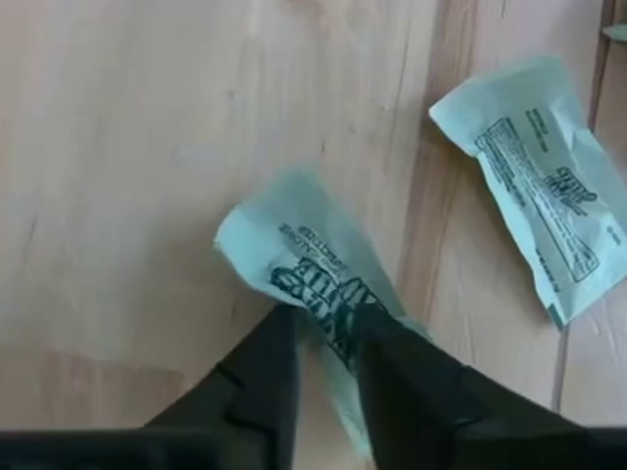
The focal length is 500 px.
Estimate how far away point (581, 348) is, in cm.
12.1
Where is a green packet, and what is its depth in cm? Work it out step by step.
Pixel: (510, 115)
Edges: (489, 76), (613, 285)
Size in pixels = sqrt((613 - 489)^2 + (285 - 76)^2) = 243 px
True size ≈ 5.8 cm
Depth = focal length * true size / size in pixels = 500 * 5.8 / 243 = 11.9 cm
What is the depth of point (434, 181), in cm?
11.7
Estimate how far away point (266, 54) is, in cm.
11.2
